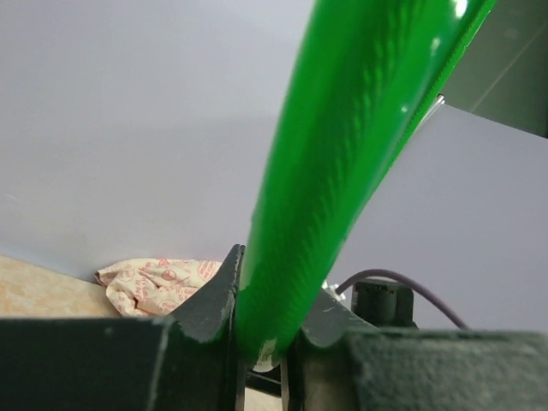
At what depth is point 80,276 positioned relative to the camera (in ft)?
2.434

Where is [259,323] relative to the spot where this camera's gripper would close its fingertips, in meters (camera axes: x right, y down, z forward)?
(0.001, 0.007, -0.067)

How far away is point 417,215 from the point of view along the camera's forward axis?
0.966m

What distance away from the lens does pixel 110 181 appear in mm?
680

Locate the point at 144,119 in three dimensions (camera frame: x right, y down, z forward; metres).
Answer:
(-0.234, -0.155, 0.659)

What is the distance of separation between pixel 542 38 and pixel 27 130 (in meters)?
2.177

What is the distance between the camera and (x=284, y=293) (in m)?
0.074

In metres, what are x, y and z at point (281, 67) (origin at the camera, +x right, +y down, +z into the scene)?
(0.015, -0.287, 0.767)

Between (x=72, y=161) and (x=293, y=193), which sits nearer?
(x=293, y=193)

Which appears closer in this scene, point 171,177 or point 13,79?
point 13,79

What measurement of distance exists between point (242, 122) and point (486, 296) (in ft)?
2.280

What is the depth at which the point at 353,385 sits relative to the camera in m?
0.038

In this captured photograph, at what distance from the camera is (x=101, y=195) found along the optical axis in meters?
0.684

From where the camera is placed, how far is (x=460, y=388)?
0.103ft

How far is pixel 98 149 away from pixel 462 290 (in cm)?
86.3

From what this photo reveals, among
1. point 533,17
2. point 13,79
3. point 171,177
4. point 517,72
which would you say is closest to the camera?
point 13,79

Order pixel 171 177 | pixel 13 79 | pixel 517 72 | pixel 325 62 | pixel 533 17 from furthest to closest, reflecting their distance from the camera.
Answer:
pixel 517 72 → pixel 533 17 → pixel 171 177 → pixel 13 79 → pixel 325 62

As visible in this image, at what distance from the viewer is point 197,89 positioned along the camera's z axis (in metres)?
0.688

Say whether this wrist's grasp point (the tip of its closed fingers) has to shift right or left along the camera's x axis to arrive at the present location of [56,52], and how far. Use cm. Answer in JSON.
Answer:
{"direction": "left", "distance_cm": 31.7}

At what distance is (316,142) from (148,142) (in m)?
0.684

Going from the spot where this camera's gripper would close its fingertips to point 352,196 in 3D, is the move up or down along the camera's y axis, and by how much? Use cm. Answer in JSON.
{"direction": "up", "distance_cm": 2.1}

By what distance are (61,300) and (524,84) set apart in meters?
2.255

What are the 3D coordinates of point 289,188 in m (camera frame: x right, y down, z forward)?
(0.003, -0.003, 0.060)

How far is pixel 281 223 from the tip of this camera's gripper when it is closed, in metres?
0.086

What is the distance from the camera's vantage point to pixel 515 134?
909 millimetres

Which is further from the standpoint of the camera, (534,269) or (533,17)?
(533,17)

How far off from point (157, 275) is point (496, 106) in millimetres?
1935
